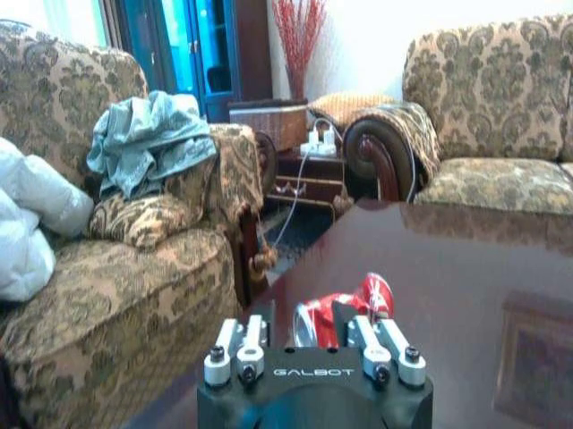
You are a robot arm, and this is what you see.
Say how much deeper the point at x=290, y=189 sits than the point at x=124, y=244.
78.6 cm.

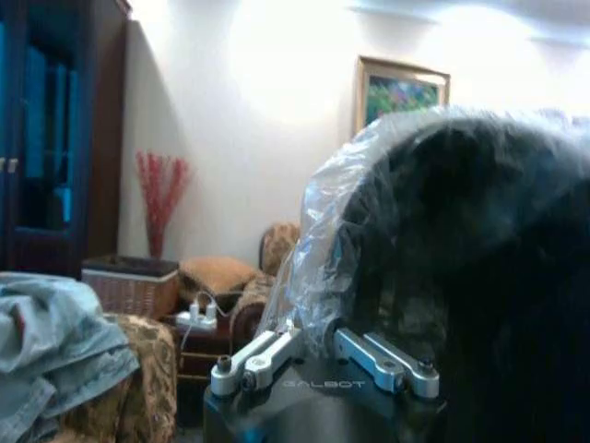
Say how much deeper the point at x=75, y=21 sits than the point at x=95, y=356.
104.4 cm.

